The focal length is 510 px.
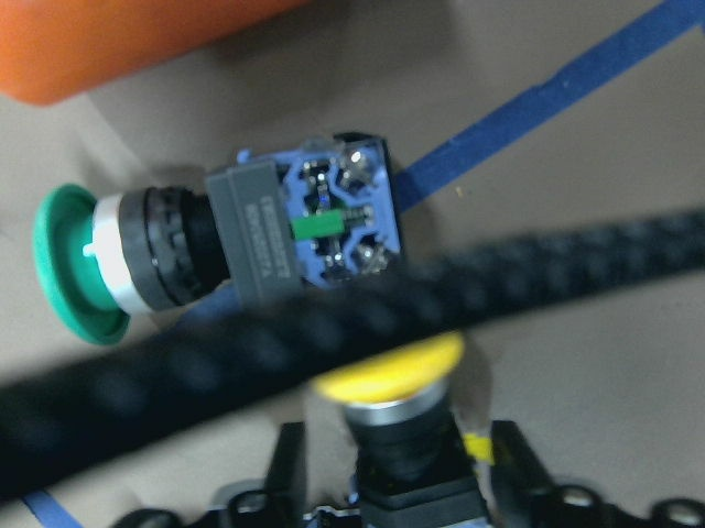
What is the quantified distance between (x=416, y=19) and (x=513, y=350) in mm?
97

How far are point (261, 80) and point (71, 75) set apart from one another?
0.04 m

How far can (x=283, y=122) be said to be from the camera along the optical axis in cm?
13.2

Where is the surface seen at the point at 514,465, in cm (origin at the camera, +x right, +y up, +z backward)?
(4.0, -5.0, -12.8)

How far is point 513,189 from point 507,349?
0.05 meters

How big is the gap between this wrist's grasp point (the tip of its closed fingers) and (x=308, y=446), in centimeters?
2.7

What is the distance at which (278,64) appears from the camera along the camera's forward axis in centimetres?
12.8

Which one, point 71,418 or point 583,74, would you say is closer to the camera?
point 71,418

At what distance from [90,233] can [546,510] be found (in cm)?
11.4

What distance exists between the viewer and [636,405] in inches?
6.35

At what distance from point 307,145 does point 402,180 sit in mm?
36

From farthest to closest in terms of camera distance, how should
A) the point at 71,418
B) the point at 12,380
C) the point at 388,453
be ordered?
the point at 12,380
the point at 388,453
the point at 71,418

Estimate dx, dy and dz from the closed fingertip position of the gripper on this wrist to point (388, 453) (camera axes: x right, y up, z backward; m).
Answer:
(-0.004, 0.011, 0.035)

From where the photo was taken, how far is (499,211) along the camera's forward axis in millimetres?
141

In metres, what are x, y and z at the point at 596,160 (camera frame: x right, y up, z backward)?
(0.065, 0.029, -0.139)

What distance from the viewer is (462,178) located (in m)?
0.14

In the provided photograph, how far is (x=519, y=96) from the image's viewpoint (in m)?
0.13

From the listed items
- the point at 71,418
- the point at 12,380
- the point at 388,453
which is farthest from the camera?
the point at 12,380

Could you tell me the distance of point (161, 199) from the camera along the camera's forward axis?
0.368 feet

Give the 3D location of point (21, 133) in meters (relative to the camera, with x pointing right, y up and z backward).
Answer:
(-0.086, 0.034, -0.130)

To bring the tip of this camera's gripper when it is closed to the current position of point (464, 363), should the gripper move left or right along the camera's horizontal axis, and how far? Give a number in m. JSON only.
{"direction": "right", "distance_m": 0.020}

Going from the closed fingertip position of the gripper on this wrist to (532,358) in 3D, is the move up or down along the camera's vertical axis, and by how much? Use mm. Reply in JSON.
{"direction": "up", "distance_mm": 30}

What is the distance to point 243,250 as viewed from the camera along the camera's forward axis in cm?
11.1

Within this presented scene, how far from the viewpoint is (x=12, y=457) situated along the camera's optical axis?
0.10 meters

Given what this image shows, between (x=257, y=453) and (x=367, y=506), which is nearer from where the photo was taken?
(x=367, y=506)

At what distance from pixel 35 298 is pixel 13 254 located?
0.01 m

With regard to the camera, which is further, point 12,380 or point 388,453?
point 12,380
